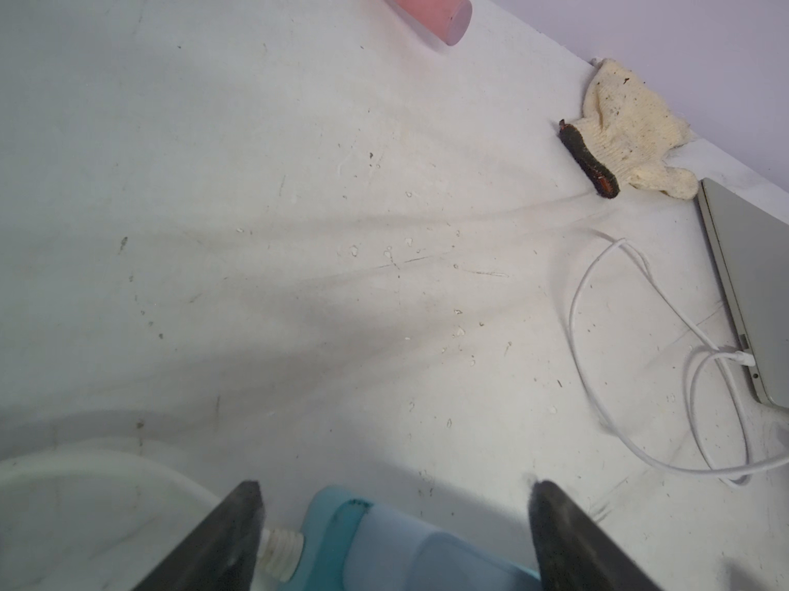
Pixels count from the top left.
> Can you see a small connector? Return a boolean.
true
